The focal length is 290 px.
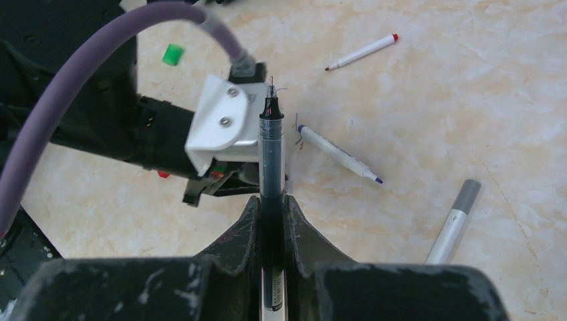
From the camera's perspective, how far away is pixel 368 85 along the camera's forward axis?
328mm

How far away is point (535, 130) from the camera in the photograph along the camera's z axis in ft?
0.835

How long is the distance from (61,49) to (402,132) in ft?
0.922

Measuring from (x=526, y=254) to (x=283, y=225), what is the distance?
237mm

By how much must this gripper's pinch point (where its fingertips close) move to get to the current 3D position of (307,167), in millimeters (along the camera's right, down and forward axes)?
(31, -15, 179)

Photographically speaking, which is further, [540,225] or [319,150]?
[319,150]

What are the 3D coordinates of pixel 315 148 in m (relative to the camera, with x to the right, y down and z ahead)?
(0.037, -0.016, 0.331)

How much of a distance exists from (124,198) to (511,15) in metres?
0.527

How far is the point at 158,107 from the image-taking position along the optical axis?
220 millimetres

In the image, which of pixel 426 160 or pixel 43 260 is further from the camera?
pixel 43 260

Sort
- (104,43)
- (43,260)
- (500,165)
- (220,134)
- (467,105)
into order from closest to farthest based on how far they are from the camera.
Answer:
(104,43), (220,134), (500,165), (467,105), (43,260)

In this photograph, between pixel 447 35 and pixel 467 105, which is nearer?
pixel 467 105

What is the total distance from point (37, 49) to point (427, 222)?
11.84 inches

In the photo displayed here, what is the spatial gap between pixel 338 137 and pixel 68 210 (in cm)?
44.8

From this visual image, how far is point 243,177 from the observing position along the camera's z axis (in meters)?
0.220

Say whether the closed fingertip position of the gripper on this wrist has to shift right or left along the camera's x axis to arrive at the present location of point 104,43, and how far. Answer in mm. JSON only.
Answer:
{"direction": "left", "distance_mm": 54}

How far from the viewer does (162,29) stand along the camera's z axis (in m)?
0.512

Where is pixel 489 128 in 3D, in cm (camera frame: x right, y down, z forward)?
(19.4, -3.2, 26.9)

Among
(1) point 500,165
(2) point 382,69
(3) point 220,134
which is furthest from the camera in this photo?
(2) point 382,69

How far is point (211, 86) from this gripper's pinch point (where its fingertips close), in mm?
79

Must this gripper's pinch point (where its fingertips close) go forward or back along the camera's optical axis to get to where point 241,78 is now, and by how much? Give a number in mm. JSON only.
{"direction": "forward", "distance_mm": 24}

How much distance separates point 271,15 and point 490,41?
0.909ft

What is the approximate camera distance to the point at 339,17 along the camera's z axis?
1.221 feet

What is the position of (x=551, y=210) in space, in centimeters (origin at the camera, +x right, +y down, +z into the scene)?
(21.9, 3.9, 23.4)

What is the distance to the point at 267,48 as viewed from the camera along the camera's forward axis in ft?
1.323

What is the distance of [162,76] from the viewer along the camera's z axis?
1.552 ft

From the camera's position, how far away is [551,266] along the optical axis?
224 millimetres
